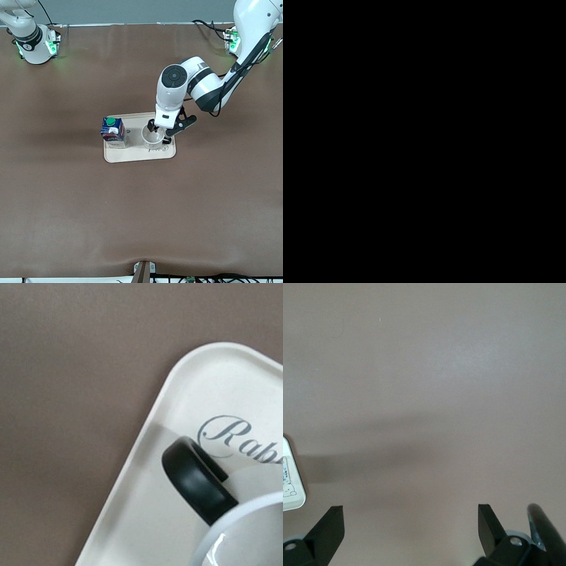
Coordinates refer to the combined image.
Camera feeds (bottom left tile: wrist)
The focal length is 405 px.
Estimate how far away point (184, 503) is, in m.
0.239
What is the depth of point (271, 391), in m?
0.228
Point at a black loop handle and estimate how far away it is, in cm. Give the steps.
Location: (195, 476)
Edges: (180, 495), (210, 469)
Apparent size = √((210 - 180)² + (495 - 469)²) = 40 px
Real size ≈ 1.7 cm
Depth = focal length × real size / apparent size = 405 × 1.7 / 40 = 17.2 cm
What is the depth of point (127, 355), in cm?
22.9
